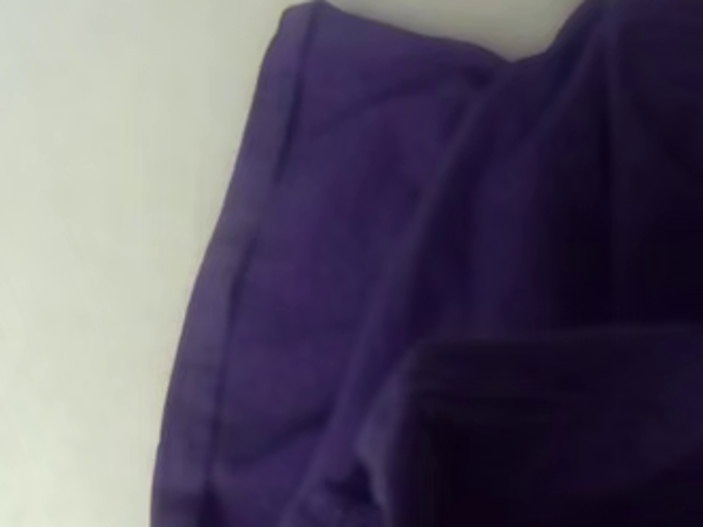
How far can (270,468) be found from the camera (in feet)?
0.761

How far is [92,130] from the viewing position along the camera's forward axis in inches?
11.67

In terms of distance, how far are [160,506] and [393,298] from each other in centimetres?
10.6

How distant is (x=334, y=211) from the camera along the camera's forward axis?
272mm

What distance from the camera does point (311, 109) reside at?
293 mm

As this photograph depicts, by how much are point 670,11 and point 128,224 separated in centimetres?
24.1

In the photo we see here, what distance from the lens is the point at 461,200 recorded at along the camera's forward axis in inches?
10.39

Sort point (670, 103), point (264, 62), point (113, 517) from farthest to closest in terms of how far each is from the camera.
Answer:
point (264, 62) > point (670, 103) > point (113, 517)

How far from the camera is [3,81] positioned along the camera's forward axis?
31.0cm

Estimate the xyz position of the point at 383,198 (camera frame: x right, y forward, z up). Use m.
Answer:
(0.012, 0.273, 0.024)

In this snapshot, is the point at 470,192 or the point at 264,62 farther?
the point at 264,62

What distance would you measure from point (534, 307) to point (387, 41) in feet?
0.443

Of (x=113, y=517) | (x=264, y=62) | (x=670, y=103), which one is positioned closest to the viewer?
(x=113, y=517)

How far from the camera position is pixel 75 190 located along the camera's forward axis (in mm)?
283

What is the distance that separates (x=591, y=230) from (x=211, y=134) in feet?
0.507

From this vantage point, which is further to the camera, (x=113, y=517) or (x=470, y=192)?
(x=470, y=192)

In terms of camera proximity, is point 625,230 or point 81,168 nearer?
point 625,230

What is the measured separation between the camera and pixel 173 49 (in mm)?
317

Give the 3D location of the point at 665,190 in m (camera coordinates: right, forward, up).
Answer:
(0.113, 0.250, 0.030)

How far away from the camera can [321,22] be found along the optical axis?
1.020 feet

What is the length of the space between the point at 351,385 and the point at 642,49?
6.96 inches

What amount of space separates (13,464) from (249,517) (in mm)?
88

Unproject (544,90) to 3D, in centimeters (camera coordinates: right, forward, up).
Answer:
(7.6, 28.5, 7.2)
